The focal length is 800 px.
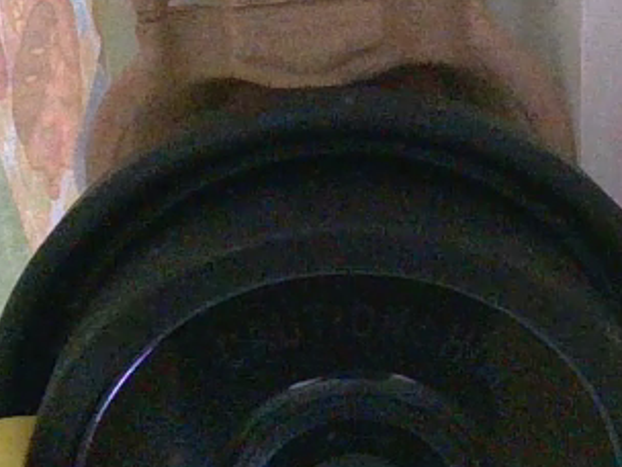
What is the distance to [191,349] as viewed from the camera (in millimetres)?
78

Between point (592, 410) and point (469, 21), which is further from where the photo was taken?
point (469, 21)

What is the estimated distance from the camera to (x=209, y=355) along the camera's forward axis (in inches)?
3.09

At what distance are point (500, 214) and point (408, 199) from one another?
0.01m

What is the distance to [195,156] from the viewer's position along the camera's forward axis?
85 millimetres

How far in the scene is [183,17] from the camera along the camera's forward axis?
0.11 metres

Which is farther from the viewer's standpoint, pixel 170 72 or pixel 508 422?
pixel 170 72

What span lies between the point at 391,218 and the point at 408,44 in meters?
0.04

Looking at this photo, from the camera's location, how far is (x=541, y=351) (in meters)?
0.08

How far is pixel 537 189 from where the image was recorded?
86 millimetres

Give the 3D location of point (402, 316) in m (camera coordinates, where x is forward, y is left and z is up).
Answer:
(0.077, -0.009, -0.008)

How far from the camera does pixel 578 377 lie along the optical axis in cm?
7.8

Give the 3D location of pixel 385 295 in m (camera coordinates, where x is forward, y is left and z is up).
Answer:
(0.077, -0.007, -0.006)

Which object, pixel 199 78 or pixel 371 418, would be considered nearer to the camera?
pixel 371 418

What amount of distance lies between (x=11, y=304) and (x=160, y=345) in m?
0.02

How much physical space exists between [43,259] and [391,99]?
0.04 meters

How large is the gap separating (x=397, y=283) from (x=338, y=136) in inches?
0.72

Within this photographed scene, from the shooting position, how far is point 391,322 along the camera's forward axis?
0.255 feet

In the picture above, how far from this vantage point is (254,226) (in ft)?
0.25

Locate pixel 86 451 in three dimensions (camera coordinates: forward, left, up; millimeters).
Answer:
(80, 22, -21)
